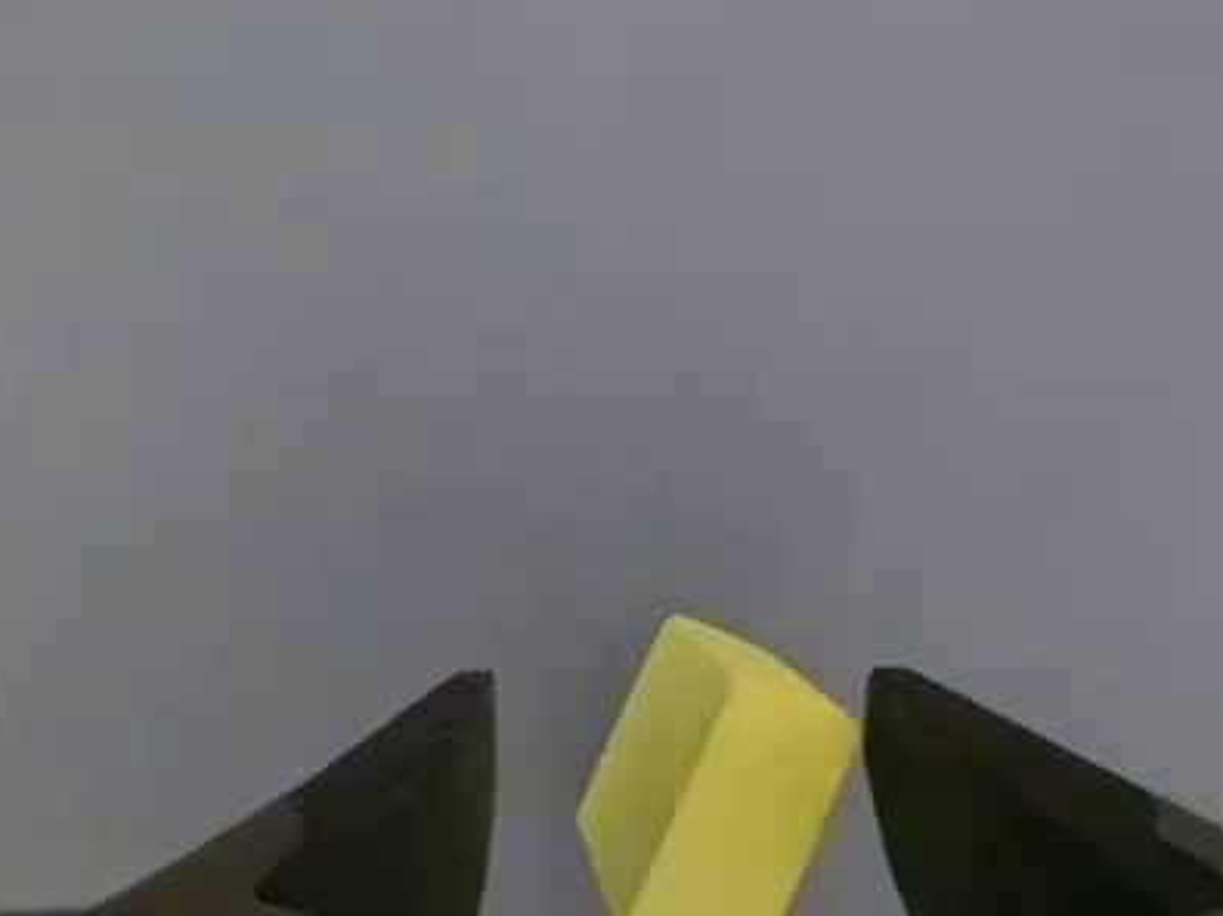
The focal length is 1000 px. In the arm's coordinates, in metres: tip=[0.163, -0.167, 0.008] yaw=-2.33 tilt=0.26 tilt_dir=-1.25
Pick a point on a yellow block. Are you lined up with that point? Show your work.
Yellow block: pixel (713, 793)
Spot straight below the gripper: (676, 707)
Gap right in the image ≈ -0.001 m
Gap up in the image ≈ -0.004 m
Image right, in the arm's axes = (cos(yaw), sin(yaw)) = (cos(-2.33), sin(-2.33)) = (-0.688, -0.725)
Image up, in the arm's axes = (-sin(yaw), cos(yaw)) = (0.725, -0.688)
Move = gap right × image right + gap up × image up = -0.001 × (-0.688, -0.725) + (-0.004) × (0.725, -0.688) = (-0.002, 0.003) m
New position = tip + move = (0.163, -0.167) + (-0.002, 0.003) = (0.161, -0.164) m
Distance to move = √((-0.002)² + 0.003²) = 0.004 m
Lined up (within 0.02 m)? 0.004 < 0.02, so yes
